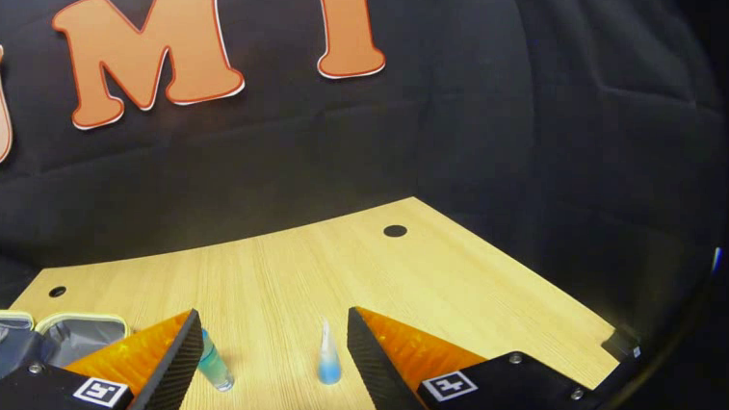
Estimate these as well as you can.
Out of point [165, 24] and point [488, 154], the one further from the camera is point [488, 154].
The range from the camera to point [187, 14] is 15.4 inches.
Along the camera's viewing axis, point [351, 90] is 24.3 inches out.
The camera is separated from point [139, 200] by 20.8 inches.
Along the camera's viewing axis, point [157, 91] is 17.3 inches out.
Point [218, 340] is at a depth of 15.8 inches.
